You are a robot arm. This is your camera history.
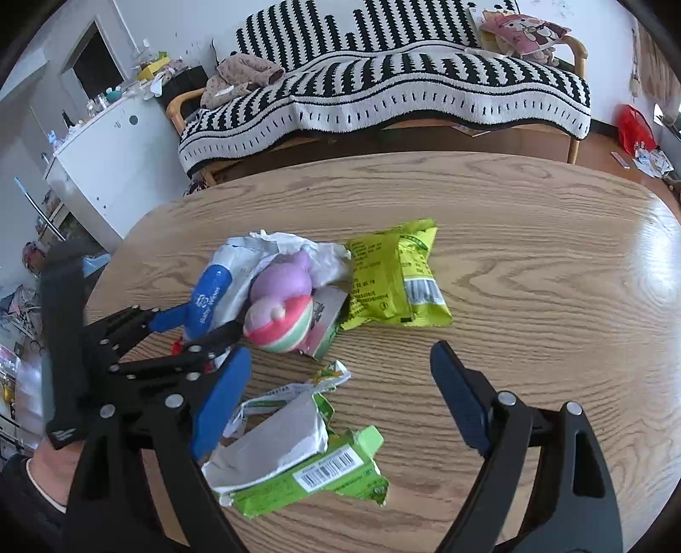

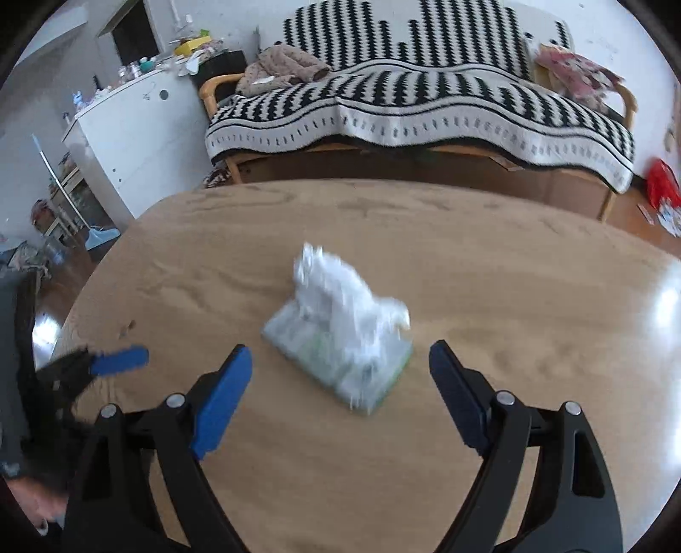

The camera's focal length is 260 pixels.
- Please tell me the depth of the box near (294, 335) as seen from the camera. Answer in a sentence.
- Looking through the camera, the box near (294, 335) is about 18.4cm away.
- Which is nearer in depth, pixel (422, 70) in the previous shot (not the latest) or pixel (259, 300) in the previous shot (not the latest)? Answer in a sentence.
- Of pixel (422, 70) in the previous shot (not the latest) and pixel (259, 300) in the previous shot (not the latest), nearest the camera position is pixel (259, 300) in the previous shot (not the latest).
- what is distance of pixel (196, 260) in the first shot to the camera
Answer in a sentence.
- The camera's distance to pixel (196, 260) in the first shot comes out to 31.2cm.
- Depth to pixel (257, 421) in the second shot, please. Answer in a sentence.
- Measured from the camera, pixel (257, 421) in the second shot is 16.3cm away.
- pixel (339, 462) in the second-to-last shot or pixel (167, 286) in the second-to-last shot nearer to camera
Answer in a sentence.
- Weighing pixel (339, 462) in the second-to-last shot against pixel (167, 286) in the second-to-last shot for camera distance, the nearer is pixel (339, 462) in the second-to-last shot.
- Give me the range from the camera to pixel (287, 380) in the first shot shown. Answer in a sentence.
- Seen from the camera, pixel (287, 380) in the first shot shown lies at a depth of 18.9cm.
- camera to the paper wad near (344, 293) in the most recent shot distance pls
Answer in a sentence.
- The camera sees the paper wad near (344, 293) in the most recent shot at a depth of 17.2cm.
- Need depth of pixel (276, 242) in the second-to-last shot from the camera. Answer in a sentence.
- Pixel (276, 242) in the second-to-last shot has a depth from the camera of 21.7cm.
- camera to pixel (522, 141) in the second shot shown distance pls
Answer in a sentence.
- Pixel (522, 141) in the second shot shown is at a depth of 53.0cm.
